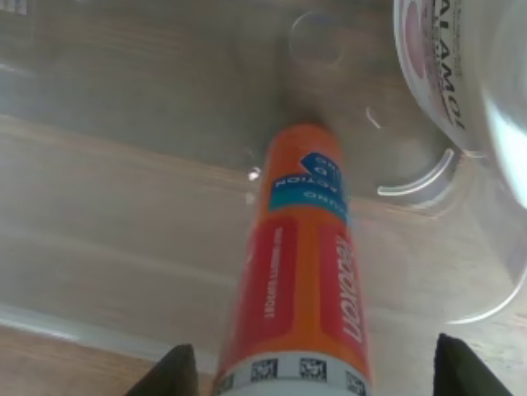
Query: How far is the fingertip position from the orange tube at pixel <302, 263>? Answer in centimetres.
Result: ~2.0 cm.
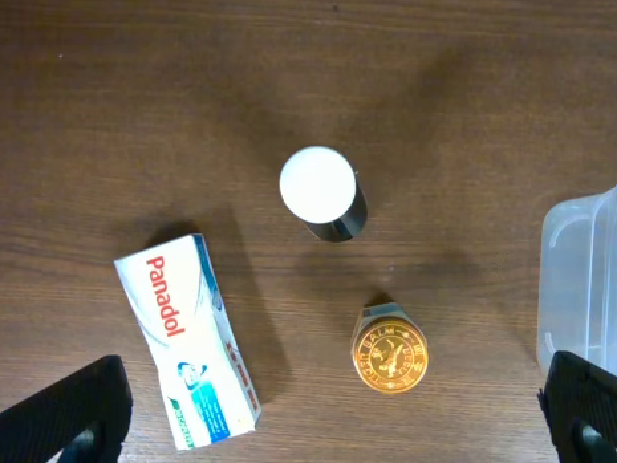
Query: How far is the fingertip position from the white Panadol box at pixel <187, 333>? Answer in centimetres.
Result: ~17.9 cm.
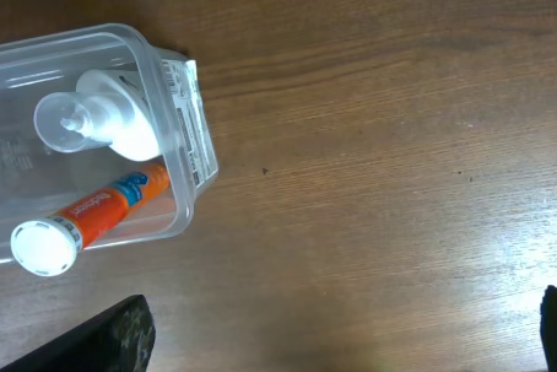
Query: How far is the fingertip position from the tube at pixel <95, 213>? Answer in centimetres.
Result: ~21.0 cm.
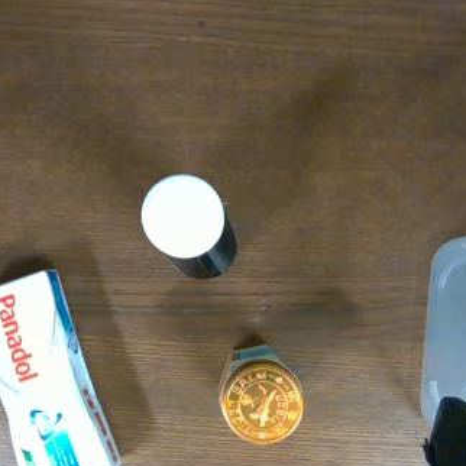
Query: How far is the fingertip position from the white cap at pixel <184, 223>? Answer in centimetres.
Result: ~9.0 cm.
